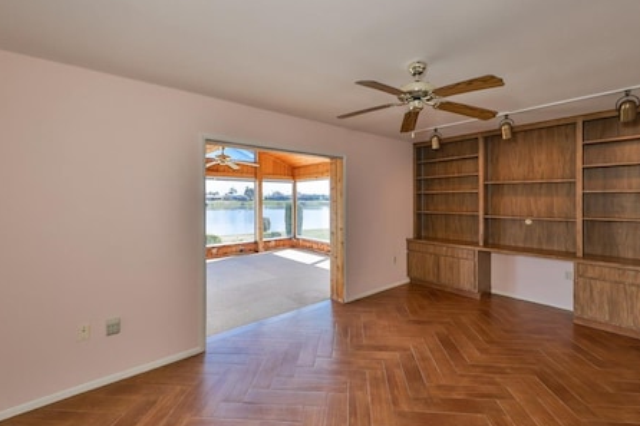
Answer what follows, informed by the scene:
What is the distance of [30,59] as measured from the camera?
2.20 meters

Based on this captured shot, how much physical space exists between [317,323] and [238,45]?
3.07m

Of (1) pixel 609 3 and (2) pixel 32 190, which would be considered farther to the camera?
(2) pixel 32 190

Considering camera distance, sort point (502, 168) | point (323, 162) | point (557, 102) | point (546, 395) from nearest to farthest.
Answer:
1. point (546, 395)
2. point (557, 102)
3. point (502, 168)
4. point (323, 162)

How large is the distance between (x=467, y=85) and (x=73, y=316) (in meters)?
3.24

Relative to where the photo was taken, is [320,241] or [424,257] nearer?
[424,257]

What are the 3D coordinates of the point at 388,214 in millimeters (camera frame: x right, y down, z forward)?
(1081, 0, 5215)

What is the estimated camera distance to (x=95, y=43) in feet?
6.60

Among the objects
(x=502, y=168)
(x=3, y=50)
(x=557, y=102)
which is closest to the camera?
(x=3, y=50)

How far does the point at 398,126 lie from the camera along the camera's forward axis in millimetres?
4482

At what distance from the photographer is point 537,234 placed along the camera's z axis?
15.1ft

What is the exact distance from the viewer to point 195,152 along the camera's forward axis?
3.07 m

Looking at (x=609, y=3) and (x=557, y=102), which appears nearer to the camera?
(x=609, y=3)

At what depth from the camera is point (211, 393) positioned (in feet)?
8.43

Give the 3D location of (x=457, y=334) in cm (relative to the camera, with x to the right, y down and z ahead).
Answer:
(146, 128, 357)

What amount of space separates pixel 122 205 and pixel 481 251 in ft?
14.9

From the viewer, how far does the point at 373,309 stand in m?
4.38

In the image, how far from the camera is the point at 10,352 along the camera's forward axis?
7.44 ft

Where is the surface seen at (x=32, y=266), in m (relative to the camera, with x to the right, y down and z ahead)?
(-2.04, 0.37, 2.31)

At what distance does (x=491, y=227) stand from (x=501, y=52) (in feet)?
11.4

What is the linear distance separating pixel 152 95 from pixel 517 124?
4390mm

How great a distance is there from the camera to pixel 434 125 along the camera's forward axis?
4.41 metres

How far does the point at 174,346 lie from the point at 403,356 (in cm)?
212
